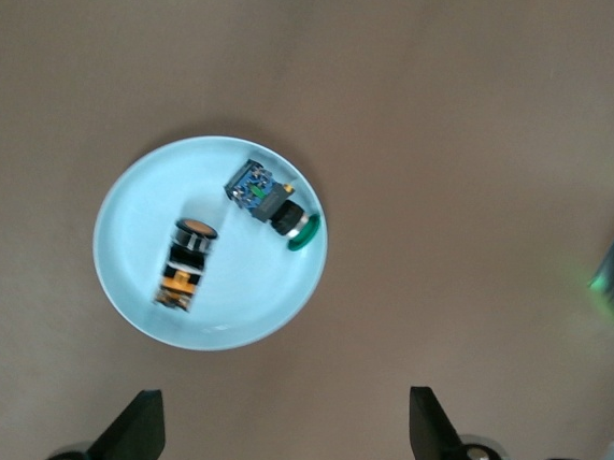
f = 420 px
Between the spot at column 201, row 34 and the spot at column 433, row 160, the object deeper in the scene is the spot at column 433, row 160.
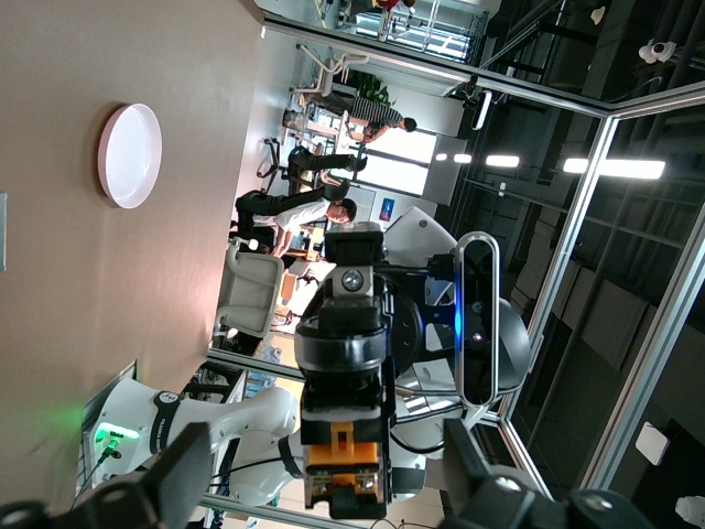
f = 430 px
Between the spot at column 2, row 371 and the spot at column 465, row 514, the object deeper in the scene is the spot at column 2, row 371.
